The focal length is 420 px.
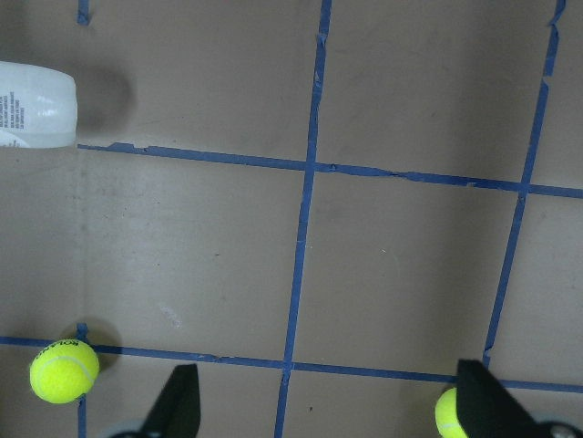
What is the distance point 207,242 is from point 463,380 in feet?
1.209

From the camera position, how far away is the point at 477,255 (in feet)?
1.575

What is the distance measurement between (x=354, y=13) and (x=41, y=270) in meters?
0.443

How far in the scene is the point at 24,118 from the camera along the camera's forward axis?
37.5 cm

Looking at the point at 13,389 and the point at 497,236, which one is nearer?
the point at 497,236

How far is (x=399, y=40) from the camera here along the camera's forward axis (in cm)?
43.1

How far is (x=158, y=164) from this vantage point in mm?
454

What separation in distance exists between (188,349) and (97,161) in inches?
9.36

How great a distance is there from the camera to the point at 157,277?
0.481 m

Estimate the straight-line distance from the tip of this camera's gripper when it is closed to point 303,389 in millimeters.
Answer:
384

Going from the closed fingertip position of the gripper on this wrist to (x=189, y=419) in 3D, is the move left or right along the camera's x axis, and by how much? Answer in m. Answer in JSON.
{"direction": "left", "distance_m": 0.045}

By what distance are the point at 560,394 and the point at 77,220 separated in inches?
24.11

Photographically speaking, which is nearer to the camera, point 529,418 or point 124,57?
point 529,418

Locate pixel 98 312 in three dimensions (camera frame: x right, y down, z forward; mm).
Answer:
(-230, 112, 489)

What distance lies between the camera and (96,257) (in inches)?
18.71

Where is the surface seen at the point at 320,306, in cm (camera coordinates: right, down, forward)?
(2.7, 10.5, 49.0)

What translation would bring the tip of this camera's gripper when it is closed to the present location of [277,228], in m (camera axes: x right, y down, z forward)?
(-0.033, -0.046, 0.311)

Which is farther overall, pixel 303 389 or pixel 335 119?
pixel 303 389

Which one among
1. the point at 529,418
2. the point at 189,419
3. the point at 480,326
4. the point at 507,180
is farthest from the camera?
the point at 480,326

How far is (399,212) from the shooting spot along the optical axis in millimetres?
468

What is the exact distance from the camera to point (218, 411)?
51.8 cm

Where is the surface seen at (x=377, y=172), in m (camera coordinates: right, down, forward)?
(0.088, -0.048, 0.459)

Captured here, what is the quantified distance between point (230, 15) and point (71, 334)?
1.315ft

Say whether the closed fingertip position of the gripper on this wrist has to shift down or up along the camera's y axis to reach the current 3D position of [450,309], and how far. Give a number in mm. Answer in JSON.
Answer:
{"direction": "down", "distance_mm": 50}

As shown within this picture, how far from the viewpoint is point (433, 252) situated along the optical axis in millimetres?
478

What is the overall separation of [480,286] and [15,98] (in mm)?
515

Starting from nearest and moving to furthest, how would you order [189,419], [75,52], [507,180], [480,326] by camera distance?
[189,419] → [75,52] → [507,180] → [480,326]
